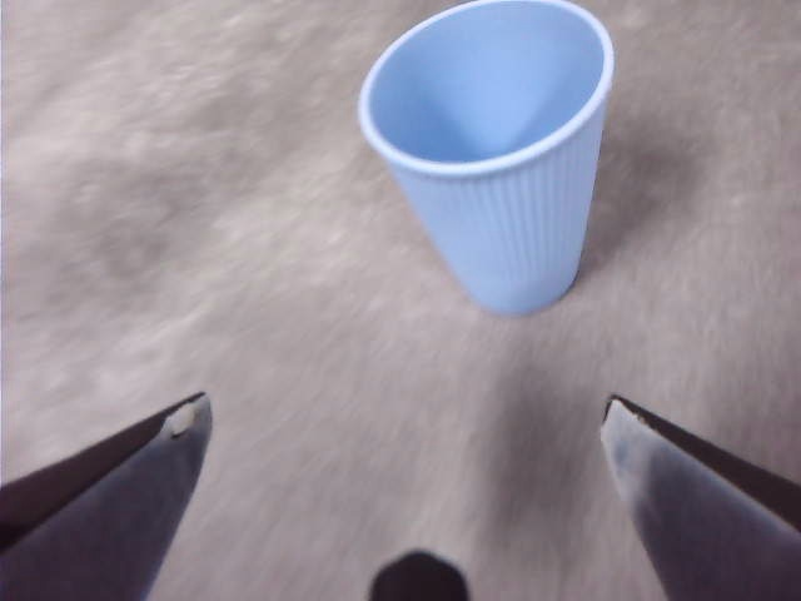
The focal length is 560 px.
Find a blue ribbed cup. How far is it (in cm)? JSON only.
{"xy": [482, 105], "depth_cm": 22.9}
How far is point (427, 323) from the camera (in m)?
0.264
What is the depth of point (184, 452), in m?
0.114
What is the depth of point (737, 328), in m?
0.224
